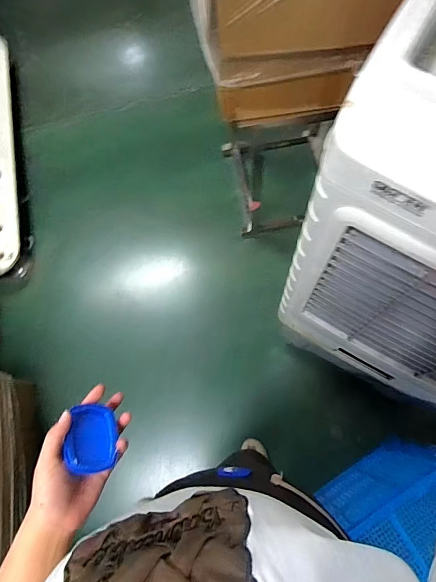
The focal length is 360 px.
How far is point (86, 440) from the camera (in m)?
0.42
